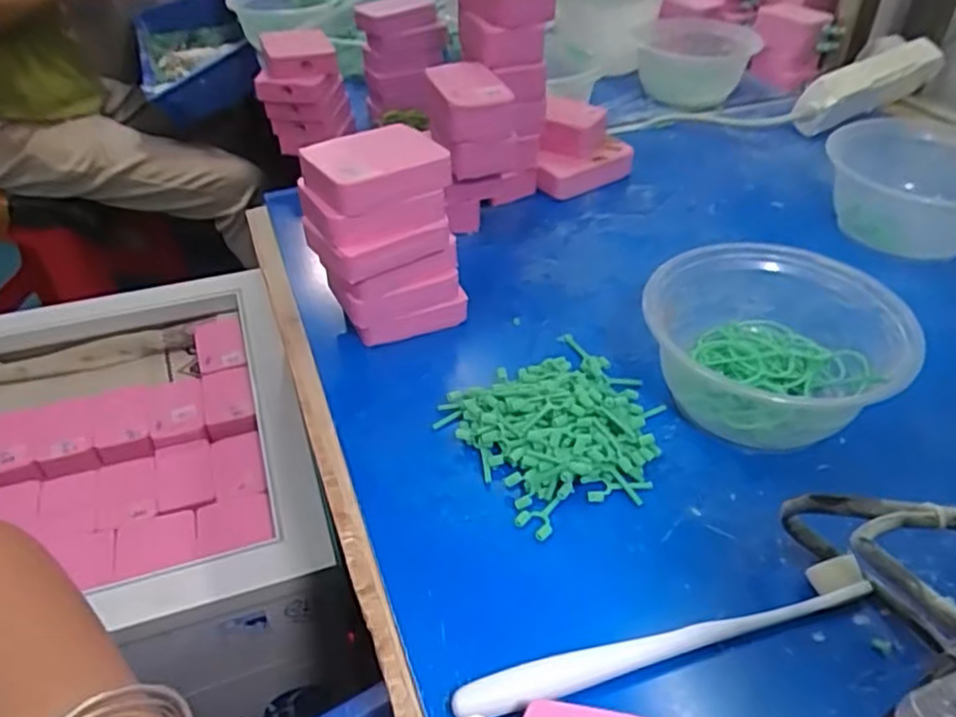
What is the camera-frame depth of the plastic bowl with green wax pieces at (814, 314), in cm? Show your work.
Edge pixels: (652, 335), (925, 335)
Real size across the line of sight ≈ 15.1 cm
Size in pixels = 925 - 652 = 273 px
Focal length ≈ 700 px
Distance from the camera = focal length × real size / size in pixels = 700 × 15.1 / 273 = 38.7 cm
